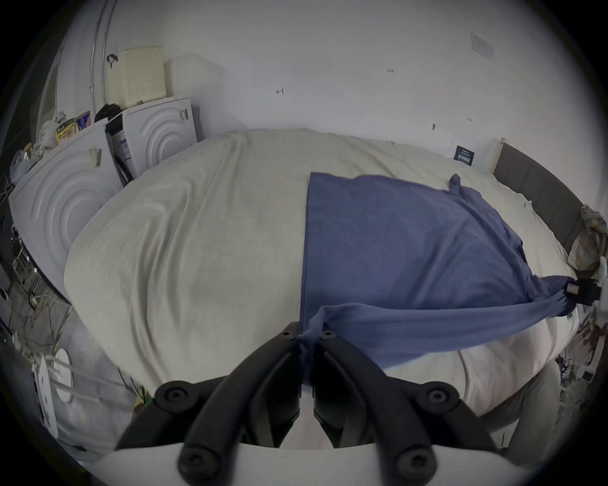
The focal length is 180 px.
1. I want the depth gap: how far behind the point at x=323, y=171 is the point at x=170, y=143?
31.9 centimeters.
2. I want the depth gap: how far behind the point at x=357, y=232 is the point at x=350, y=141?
45.9 centimeters.
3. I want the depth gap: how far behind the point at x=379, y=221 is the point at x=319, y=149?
29.0 centimeters.
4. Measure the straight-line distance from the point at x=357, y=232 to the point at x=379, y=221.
5.5 centimeters.
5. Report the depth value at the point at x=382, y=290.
20.5 centimeters.
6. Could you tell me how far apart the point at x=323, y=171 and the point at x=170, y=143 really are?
97.3 centimeters.
